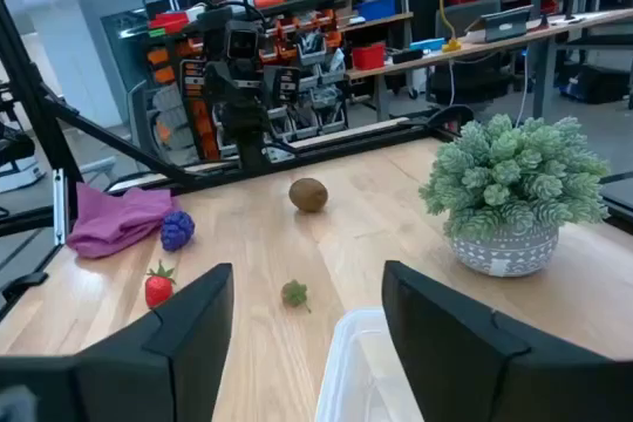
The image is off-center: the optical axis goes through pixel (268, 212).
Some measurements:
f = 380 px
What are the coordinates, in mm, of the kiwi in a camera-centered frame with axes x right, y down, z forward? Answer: (57, -28, 551)
